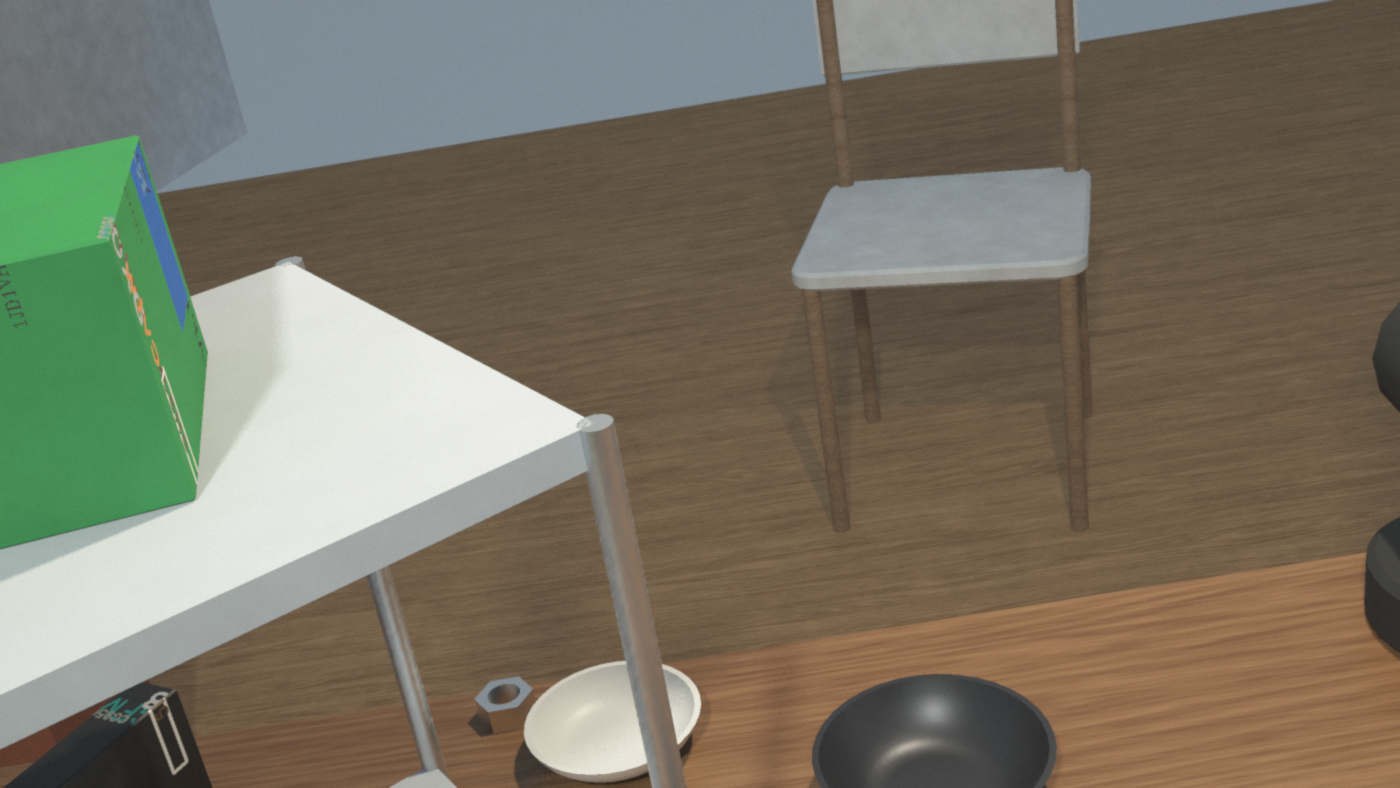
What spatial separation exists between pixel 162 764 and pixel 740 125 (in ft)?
13.65

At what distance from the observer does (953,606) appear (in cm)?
228.6

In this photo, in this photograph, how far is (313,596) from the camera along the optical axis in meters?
0.41

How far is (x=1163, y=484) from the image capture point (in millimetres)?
2502

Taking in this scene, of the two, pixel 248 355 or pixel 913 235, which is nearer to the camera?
pixel 248 355

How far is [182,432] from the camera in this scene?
44.3 cm

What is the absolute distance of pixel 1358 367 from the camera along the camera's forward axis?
9.038 feet

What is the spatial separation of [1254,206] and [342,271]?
228.0 cm

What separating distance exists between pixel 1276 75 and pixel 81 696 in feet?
14.68

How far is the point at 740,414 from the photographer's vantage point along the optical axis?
2961mm

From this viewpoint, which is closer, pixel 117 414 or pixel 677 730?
pixel 117 414

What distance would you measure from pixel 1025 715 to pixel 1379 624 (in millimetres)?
182

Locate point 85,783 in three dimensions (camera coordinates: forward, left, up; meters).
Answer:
(0.670, 0.267, -0.169)

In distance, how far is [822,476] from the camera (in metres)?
2.70

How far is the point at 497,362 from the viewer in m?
3.37

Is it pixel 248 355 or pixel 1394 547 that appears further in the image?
pixel 1394 547

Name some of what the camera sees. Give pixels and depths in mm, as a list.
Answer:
- bowl [602, 723]: 752 mm

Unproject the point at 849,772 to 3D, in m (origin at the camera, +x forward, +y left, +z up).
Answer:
(0.682, -0.066, -0.168)
